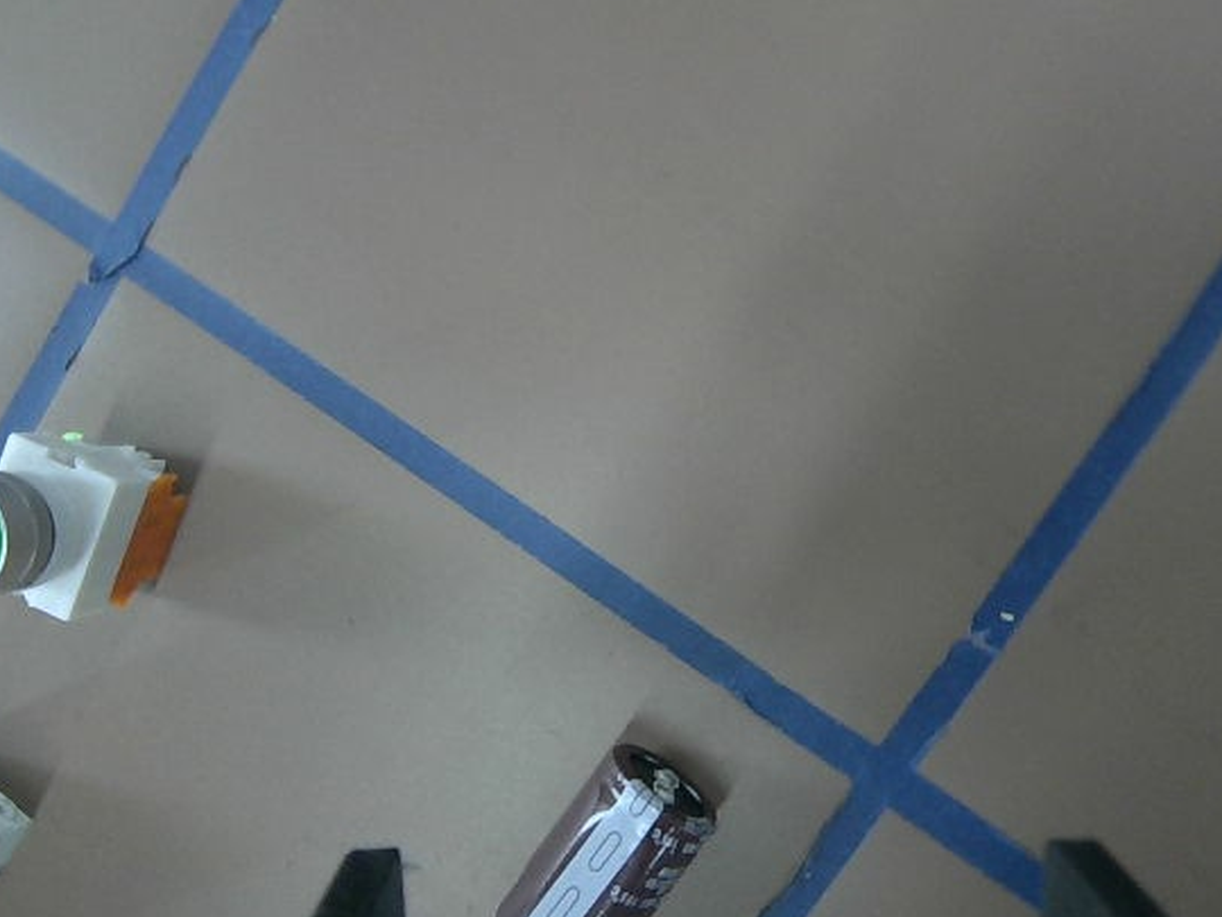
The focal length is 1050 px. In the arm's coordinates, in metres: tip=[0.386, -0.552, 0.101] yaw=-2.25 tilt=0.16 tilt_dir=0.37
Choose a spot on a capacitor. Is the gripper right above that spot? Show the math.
Capacitor: at (639, 818)
Where the gripper would land: (740, 713)
Offset right in the image ≈ -0.021 m
Offset up in the image ≈ -0.017 m
Image right, in the arm's axes = (cos(yaw), sin(yaw)) = (cos(-2.25), sin(-2.25)) = (-0.628, -0.778)
Image up, in the arm's axes = (-sin(yaw), cos(yaw)) = (0.778, -0.628)
Move = offset right × image right + offset up × image up = -0.021 × (-0.628, -0.778) + (-0.017) × (0.778, -0.628) = (0.000, 0.027) m
New position = tip + move = (0.386, -0.552) + (0.000, 0.027) = (0.386, -0.525) m
Distance to move = √(0.000² + 0.027²) = 0.027 m
Lined up (within 0.02 m)? 0.027 ≥ 0.02, so no
